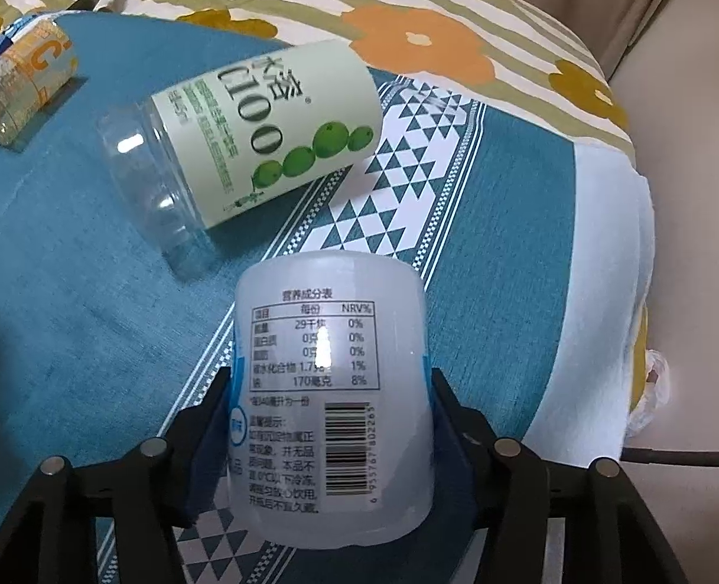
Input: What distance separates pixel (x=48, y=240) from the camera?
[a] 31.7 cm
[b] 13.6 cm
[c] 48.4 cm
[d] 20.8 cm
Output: b
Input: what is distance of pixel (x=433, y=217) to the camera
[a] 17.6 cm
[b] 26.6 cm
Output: a
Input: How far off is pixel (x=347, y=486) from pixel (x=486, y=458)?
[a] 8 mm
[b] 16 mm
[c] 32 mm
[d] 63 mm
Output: c
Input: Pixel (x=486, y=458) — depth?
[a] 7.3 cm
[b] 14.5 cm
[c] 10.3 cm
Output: a
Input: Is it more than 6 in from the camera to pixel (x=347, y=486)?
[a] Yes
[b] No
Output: b
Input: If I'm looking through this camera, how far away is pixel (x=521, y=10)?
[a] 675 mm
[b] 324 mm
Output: a
